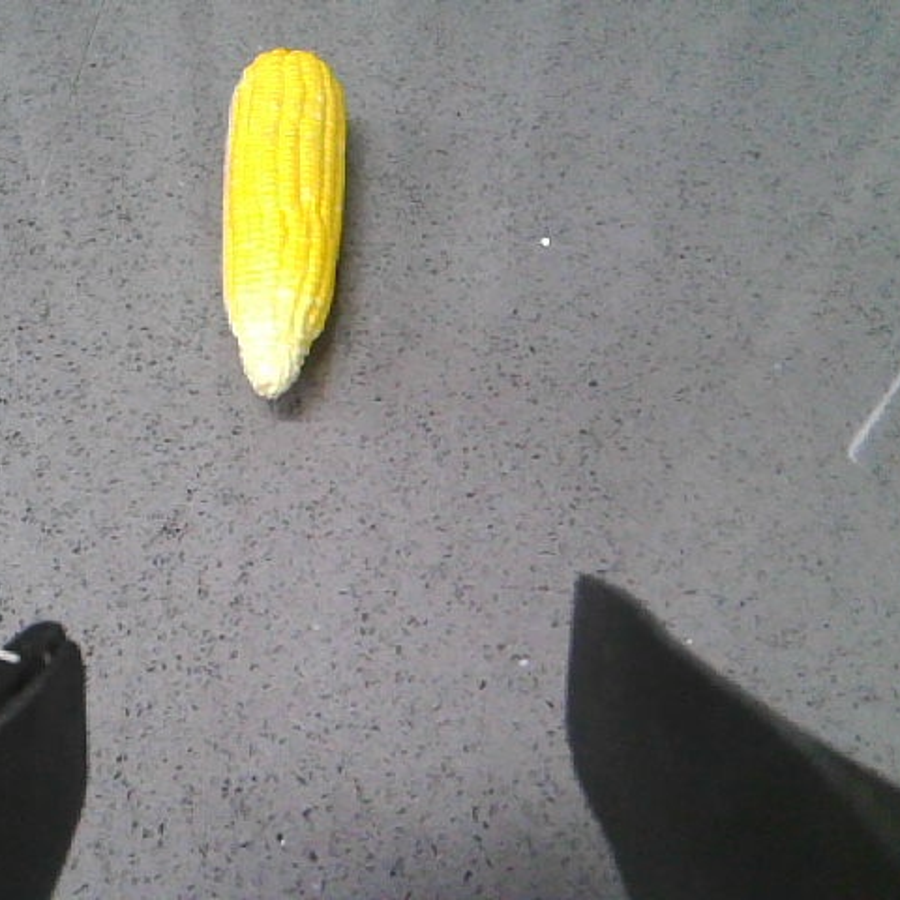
- Relative to my fingertips, how far to the side is the corn at [285, 150]? (in centimeters) Answer in a sentence.
- Compared with the fingertips, the corn at [285, 150] sits off to the side by 1.7 centimeters left.
- Report the distance the corn at [285, 150] lies ahead of the fingertips along the gripper's heading. (in centimeters) Answer in a sentence.
- The along-axis distance from the fingertips to the corn at [285, 150] works out to 28.5 centimeters.
